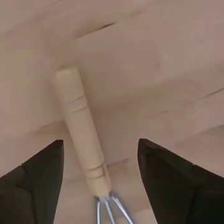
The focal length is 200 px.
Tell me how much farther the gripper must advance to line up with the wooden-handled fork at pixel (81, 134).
21 millimetres.
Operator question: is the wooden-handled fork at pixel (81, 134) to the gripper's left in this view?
Yes.
